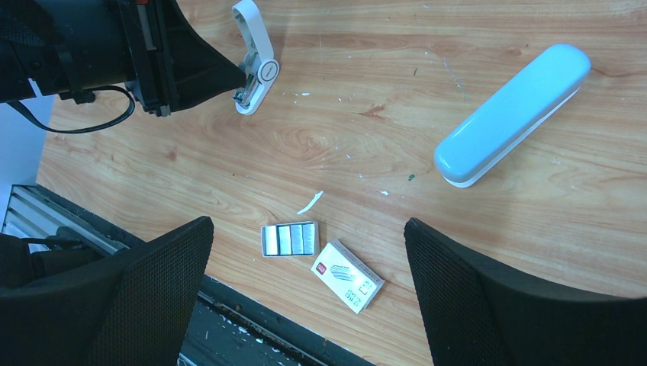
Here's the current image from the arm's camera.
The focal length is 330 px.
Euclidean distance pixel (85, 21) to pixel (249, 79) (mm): 149
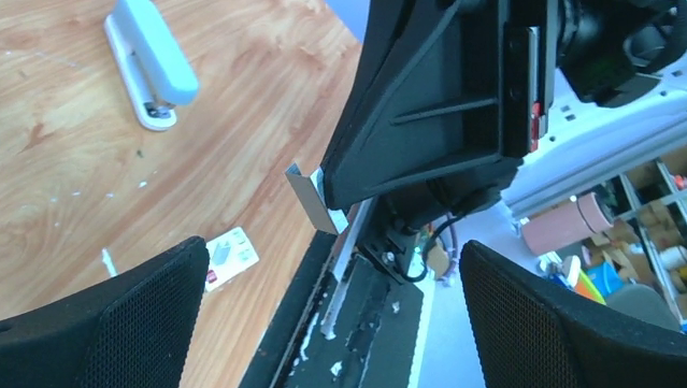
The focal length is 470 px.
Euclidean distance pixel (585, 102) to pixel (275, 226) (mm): 252
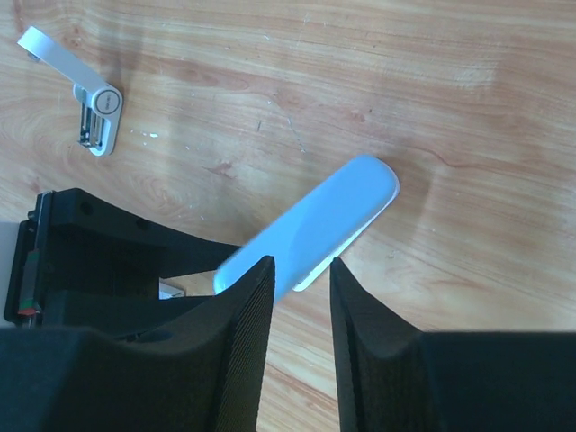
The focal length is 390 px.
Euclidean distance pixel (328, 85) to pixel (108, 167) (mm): 229
